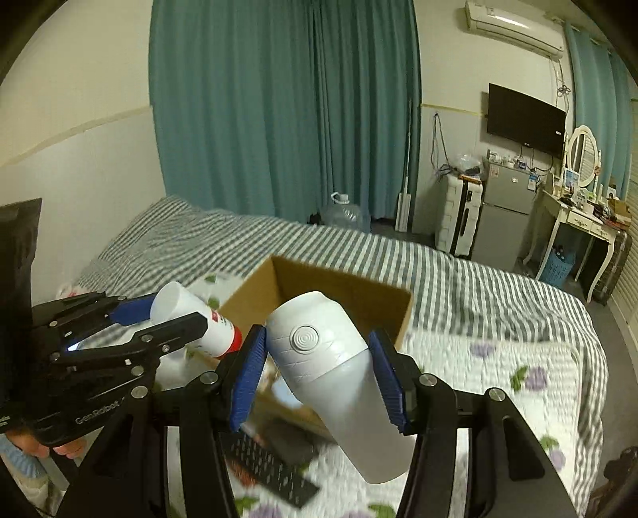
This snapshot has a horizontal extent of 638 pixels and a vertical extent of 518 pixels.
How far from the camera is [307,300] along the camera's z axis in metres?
0.12

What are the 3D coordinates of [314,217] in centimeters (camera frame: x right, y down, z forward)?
(-4.4, -48.0, 227.5)

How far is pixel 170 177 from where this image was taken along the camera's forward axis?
966 millimetres

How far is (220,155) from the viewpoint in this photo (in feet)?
3.96

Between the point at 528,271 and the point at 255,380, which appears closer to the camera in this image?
the point at 255,380

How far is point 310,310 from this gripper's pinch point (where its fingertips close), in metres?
0.03

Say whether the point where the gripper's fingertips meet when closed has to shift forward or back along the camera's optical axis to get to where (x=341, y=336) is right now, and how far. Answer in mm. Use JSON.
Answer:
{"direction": "back", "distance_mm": 23}

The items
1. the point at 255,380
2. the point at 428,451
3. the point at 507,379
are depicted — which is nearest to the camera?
the point at 428,451

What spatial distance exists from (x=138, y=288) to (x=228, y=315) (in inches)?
13.23

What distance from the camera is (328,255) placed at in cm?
56.0

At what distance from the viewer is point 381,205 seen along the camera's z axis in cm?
215.8

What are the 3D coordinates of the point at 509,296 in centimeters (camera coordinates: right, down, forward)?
(41.8, 5.9, 42.6)

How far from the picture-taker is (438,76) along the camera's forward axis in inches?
52.08

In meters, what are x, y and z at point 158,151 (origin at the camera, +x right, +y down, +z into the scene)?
(-0.720, -0.529, 0.849)

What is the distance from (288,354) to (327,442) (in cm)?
25.2

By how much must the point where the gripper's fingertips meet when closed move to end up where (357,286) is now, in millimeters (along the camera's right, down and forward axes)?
(53, -13, 216)

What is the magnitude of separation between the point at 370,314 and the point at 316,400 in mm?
275

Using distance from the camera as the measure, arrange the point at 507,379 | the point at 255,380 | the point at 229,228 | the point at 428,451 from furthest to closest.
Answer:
the point at 229,228
the point at 507,379
the point at 255,380
the point at 428,451

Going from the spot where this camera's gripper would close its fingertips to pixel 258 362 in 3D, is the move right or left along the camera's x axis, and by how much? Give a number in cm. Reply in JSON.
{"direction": "left", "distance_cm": 2.7}

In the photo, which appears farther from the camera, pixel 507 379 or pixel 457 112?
pixel 457 112

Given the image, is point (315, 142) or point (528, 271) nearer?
point (528, 271)

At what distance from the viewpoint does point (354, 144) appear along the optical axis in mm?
2011

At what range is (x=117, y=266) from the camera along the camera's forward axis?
1.828 ft

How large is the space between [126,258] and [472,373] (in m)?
0.89

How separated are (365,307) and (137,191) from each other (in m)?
1.03

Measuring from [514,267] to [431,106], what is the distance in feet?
4.88

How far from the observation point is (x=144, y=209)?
2.843 feet
